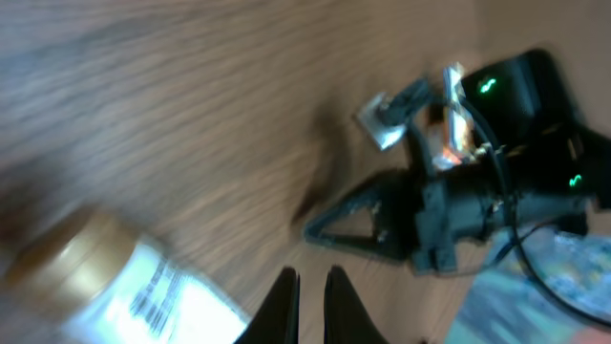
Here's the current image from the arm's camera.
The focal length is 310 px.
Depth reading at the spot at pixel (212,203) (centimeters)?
22.1
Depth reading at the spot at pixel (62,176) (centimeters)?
16.2
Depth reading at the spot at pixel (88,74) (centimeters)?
16.9
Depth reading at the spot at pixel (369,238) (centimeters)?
25.0
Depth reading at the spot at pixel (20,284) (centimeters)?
13.6
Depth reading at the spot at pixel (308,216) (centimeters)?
28.8
